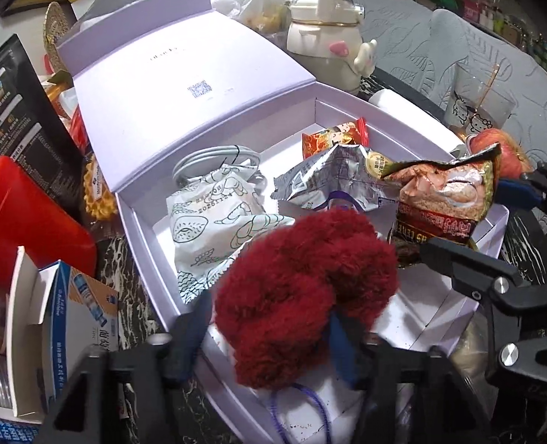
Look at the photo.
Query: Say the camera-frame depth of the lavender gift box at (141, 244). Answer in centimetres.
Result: 13.5 cm
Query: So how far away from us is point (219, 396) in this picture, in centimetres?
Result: 7.9 cm
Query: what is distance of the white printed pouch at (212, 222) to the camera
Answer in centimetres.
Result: 13.3 cm
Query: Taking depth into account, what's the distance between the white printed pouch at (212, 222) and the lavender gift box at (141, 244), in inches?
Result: 2.1 in
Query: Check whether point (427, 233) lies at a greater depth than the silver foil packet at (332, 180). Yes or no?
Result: no
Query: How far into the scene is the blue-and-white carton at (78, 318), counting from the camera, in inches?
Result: 4.1 in
